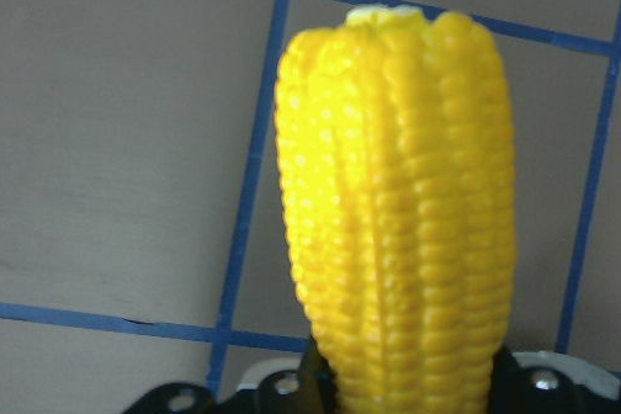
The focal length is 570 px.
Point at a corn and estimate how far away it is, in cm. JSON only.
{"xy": [393, 125], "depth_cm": 10.4}
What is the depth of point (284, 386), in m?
0.112
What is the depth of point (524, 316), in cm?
40.8
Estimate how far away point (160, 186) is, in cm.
37.2
